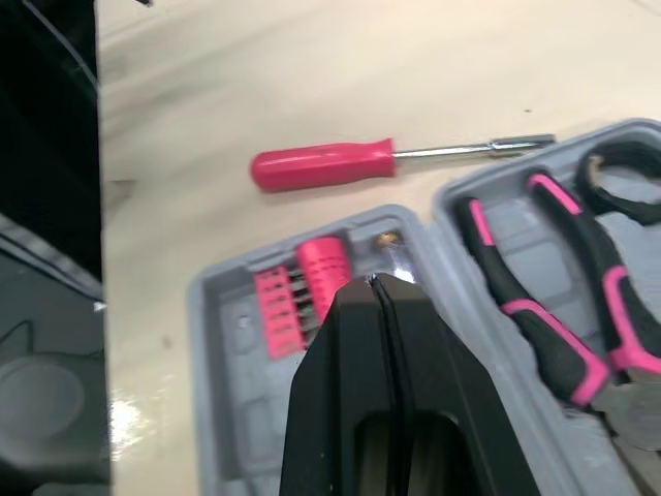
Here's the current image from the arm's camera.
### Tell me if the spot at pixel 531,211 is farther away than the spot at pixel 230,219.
no

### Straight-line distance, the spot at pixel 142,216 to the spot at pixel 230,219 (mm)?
67

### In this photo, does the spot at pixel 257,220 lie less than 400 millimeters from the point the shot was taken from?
yes

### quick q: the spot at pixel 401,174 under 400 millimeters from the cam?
yes

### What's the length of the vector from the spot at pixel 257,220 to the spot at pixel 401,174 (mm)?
91

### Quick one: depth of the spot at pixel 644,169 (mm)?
197

